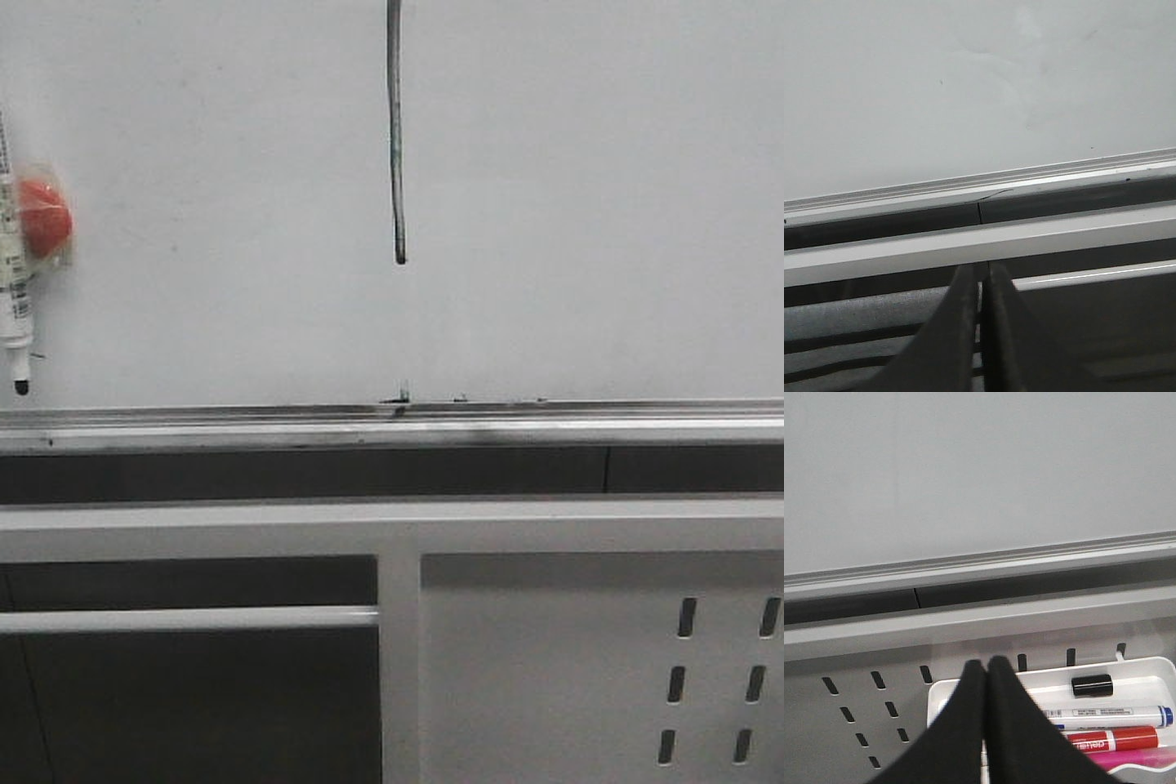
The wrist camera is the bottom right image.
Give an estimate of the distance between the loose black cap at [1091, 684] and the red marker at [1114, 740]. Use cm.
The distance is about 5.2 cm.
Please tell me the depth of the red marker at [1114, 740] as seen from the camera. Use cm.
About 33.1 cm from the camera.
Longest side of the loose black cap at [1091, 684] — how long in cm?
About 3.6 cm.
Does the width of the loose black cap at [1091, 684] exceed 4.2 cm?
No
